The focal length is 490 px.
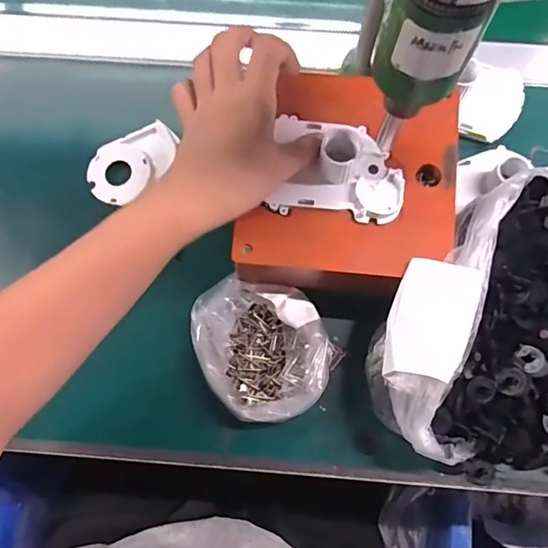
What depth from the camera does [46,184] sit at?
431mm

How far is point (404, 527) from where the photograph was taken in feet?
1.677

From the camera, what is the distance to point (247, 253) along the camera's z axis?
0.343 m

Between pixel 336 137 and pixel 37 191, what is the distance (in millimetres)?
261

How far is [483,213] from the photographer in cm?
34.8

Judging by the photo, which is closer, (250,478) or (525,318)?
(525,318)

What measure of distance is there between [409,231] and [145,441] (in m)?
0.252

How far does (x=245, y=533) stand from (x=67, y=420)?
0.544 ft

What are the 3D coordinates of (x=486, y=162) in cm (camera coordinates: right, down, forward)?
(17.5, -8.8, 42.5)

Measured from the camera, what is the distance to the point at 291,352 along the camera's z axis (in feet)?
1.226

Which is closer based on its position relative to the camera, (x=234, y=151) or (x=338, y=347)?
(x=234, y=151)

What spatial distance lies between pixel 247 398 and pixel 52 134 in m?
0.289

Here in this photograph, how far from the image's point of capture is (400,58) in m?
0.237

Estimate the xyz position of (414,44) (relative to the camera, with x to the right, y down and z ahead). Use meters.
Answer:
(0.060, -0.096, 0.228)

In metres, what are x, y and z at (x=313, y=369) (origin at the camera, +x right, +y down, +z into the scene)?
(0.029, 0.073, 0.355)

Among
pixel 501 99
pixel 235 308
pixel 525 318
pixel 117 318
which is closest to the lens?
pixel 117 318

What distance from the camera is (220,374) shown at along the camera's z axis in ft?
1.197

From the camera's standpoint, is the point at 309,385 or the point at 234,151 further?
the point at 309,385

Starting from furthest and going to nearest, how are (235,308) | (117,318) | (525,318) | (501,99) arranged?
1. (501,99)
2. (235,308)
3. (525,318)
4. (117,318)

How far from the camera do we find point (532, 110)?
44.9 cm

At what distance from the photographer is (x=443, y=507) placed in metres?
0.507

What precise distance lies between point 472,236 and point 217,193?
0.175 metres
